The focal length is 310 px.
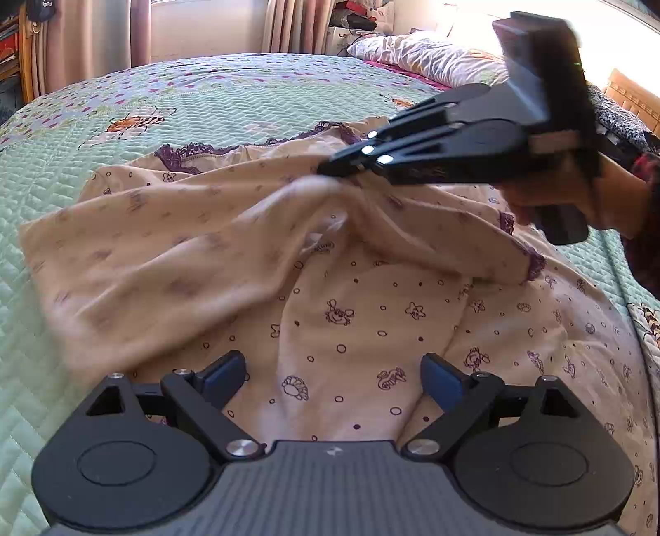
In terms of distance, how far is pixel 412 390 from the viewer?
0.450 feet

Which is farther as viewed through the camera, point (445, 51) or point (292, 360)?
point (445, 51)

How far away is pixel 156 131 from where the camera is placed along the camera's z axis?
331 millimetres

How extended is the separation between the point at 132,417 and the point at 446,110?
0.227 metres

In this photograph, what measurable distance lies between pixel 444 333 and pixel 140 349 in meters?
0.163

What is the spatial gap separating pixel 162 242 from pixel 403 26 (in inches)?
96.81

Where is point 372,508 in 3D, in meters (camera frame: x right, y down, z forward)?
(0.006, 0.038, 0.042)

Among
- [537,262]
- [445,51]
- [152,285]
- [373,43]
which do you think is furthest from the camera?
[373,43]

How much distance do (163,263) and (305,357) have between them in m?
0.094

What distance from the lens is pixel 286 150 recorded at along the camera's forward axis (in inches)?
11.45

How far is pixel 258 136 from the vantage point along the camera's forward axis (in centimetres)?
34.0

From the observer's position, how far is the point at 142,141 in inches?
11.99

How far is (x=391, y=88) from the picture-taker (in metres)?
0.800

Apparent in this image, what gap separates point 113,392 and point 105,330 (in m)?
0.074

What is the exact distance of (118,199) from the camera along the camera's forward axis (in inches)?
6.88

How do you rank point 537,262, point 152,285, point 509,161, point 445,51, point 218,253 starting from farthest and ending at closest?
1. point 445,51
2. point 537,262
3. point 218,253
4. point 152,285
5. point 509,161

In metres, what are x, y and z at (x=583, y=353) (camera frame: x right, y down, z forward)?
(0.200, 0.055, 0.182)

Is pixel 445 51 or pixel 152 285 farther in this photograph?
pixel 445 51

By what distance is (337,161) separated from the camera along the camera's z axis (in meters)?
0.202

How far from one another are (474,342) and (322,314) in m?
0.091

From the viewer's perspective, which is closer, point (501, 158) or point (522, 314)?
point (501, 158)

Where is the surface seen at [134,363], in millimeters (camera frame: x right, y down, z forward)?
(-96, 38, 123)

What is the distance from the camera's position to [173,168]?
9.61 inches
